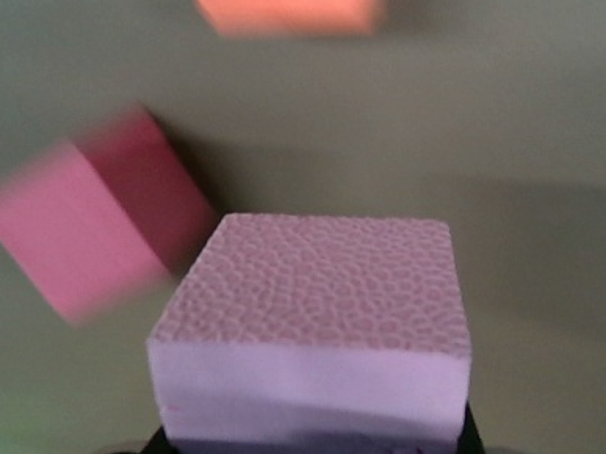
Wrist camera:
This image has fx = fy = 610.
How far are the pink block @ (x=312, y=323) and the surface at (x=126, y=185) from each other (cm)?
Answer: 15.8 centimeters
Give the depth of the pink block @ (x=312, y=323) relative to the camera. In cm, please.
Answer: 11.8 centimeters
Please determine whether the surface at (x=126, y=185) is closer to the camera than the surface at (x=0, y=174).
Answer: Yes
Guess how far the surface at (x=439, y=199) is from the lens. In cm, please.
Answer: 27.8 centimeters
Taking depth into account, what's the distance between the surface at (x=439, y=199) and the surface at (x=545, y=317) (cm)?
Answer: 8.2 centimeters
